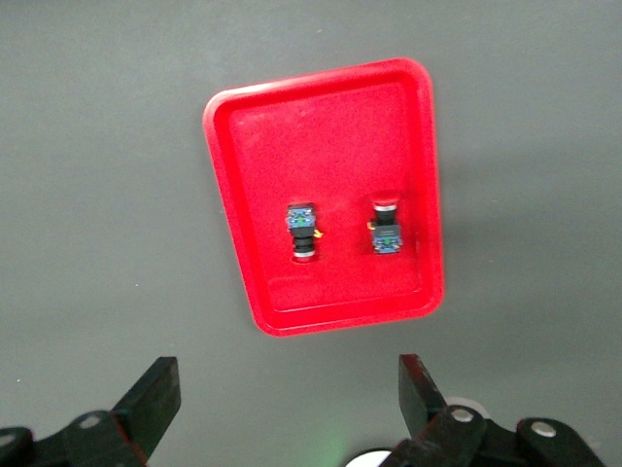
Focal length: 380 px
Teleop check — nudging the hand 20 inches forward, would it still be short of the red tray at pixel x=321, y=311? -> nope
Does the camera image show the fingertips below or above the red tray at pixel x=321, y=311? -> below
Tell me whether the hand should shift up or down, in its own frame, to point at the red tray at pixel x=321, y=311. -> down
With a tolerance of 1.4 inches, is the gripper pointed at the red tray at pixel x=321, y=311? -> nope
